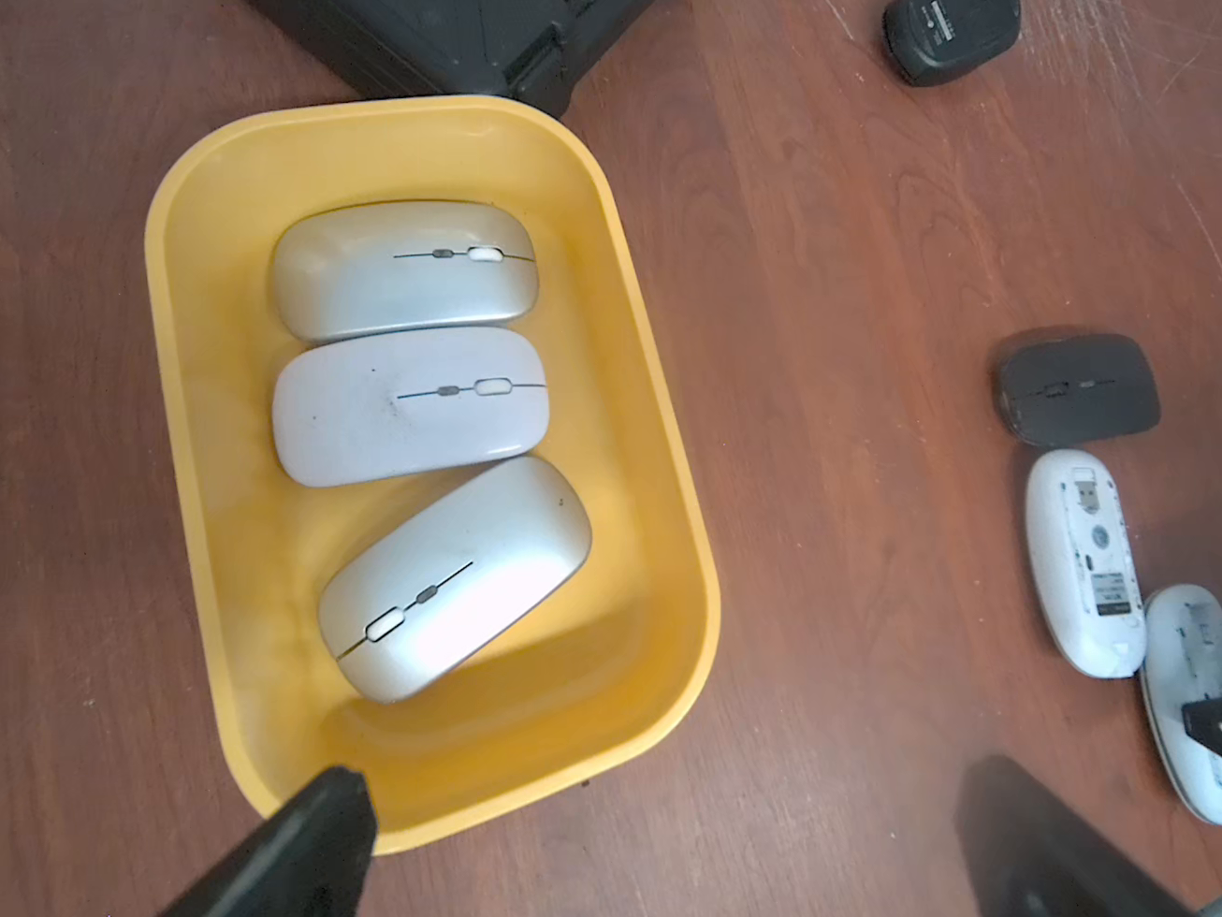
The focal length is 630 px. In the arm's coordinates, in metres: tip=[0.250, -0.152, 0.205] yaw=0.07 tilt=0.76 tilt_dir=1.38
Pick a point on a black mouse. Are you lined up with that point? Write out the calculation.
Black mouse: pixel (1076, 386)
Going straight down, the gripper lands at: (568, 666)
Gap right in the image ≈ 0.286 m
Gap up in the image ≈ 0.139 m
Image right, in the arm's axes = (cos(yaw), sin(yaw)) = (cos(0.07), sin(0.07)) = (0.998, 0.070)
Image up, in the arm's axes = (-sin(yaw), cos(yaw)) = (-0.070, 0.998)
Move = gap right × image right + gap up × image up = 0.286 × (0.998, 0.070) + 0.139 × (-0.070, 0.998) = (0.276, 0.159) m
New position = tip + move = (0.250, -0.152) + (0.276, 0.159) = (0.526, 0.007) m
Distance to move = √(0.276² + 0.159²) = 0.319 m
Lined up (within 0.02 m)? 0.319 ≥ 0.02, so no
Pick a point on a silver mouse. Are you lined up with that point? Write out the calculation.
Silver mouse: pixel (453, 577)
Going straight down, the gripper lands at: (568, 666)
Gap right in the image ≈ -0.049 m
Gap up in the image ≈ 0.034 m
Image right, in the arm's axes = (cos(yaw), sin(yaw)) = (cos(0.07), sin(0.07)) = (0.998, 0.070)
Image up, in the arm's axes = (-sin(yaw), cos(yaw)) = (-0.070, 0.998)
Move = gap right × image right + gap up × image up = -0.049 × (0.998, 0.070) + 0.034 × (-0.070, 0.998) = (-0.051, 0.031) m
New position = tip + move = (0.250, -0.152) + (-0.051, 0.031) = (0.199, -0.121) m
Distance to move = √((-0.051)² + 0.031²) = 0.060 m
Lined up (within 0.02 m)? 0.060 ≥ 0.02, so no
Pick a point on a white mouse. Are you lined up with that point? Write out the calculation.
White mouse: pixel (409, 401)
Going straight down, the gripper lands at: (568, 666)
Gap right in the image ≈ -0.072 m
Gap up in the image ≈ 0.101 m
Image right, in the arm's axes = (cos(yaw), sin(yaw)) = (cos(0.07), sin(0.07)) = (0.998, 0.070)
Image up, in the arm's axes = (-sin(yaw), cos(yaw)) = (-0.070, 0.998)
Move = gap right × image right + gap up × image up = -0.072 × (0.998, 0.070) + 0.101 × (-0.070, 0.998) = (-0.079, 0.096) m
New position = tip + move = (0.250, -0.152) + (-0.079, 0.096) = (0.171, -0.056) m
Distance to move = √((-0.079)² + 0.096²) = 0.124 m
Lined up (within 0.02 m)? 0.124 ≥ 0.02, so no
